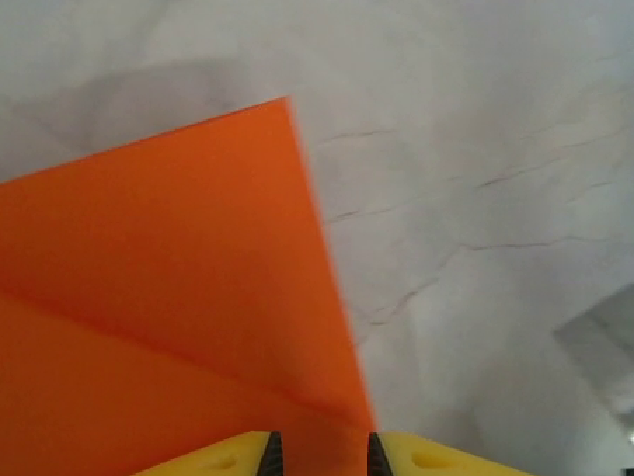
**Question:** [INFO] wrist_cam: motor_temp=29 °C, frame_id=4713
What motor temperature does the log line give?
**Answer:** The log line gives a motor temperature of 29 °C.

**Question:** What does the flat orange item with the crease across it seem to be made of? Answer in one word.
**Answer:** Paper

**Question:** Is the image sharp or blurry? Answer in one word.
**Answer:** Blurry

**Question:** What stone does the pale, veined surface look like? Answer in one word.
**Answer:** Marble

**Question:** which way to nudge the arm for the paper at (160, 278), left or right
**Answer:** Left.

